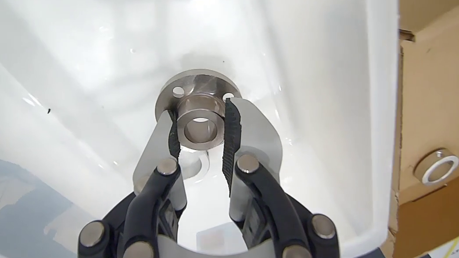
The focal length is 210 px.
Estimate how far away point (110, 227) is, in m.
0.073
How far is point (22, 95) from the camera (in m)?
0.150
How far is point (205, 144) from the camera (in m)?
0.136
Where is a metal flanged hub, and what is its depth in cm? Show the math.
Location: (195, 95)
Opposite edges: (160, 93), (223, 118)
Apparent span = √((223 - 160)² + (118 - 93)²) = 68 px
True span ≈ 4.0 cm
Distance from the camera = focal length × true span / apparent span = 210 × 4.0 / 68 = 12.4 cm
